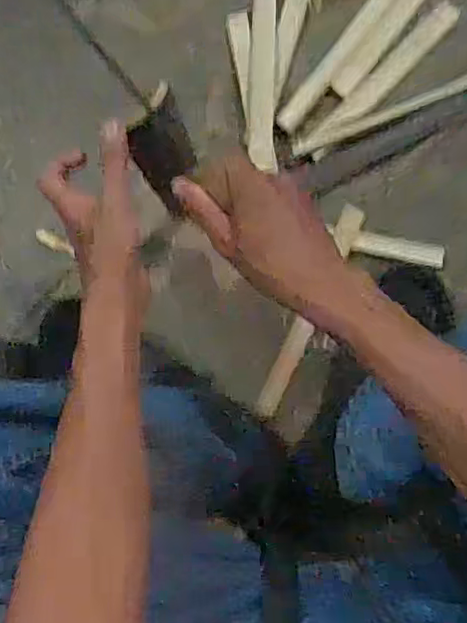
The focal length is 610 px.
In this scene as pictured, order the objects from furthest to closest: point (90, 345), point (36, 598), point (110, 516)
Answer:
1. point (90, 345)
2. point (110, 516)
3. point (36, 598)

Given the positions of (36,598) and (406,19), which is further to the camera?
(406,19)

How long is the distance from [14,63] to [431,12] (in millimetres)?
456

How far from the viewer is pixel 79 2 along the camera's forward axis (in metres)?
0.68

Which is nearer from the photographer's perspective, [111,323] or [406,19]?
[111,323]

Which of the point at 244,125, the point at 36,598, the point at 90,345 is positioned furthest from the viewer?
the point at 244,125

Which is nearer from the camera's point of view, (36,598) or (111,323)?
(36,598)

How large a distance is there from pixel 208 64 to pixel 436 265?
32.9 centimetres

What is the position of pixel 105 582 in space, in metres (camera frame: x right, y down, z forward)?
(-0.068, 0.144, 0.312)

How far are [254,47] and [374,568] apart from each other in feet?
1.76

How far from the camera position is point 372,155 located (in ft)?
2.25

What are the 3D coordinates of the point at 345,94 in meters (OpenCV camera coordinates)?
(0.117, -0.234, 0.687)

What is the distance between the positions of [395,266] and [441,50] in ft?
0.77

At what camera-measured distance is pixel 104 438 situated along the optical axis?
14.08 inches

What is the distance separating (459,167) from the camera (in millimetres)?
686

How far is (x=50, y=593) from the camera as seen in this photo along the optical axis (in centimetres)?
30.0

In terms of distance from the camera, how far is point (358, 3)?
693 millimetres

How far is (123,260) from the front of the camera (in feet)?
1.38

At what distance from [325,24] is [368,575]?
56.1 cm

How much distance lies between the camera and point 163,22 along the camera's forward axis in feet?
2.26

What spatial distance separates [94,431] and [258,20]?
520mm

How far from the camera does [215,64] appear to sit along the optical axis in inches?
26.81

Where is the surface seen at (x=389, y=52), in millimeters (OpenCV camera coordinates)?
(163, -278, 690)
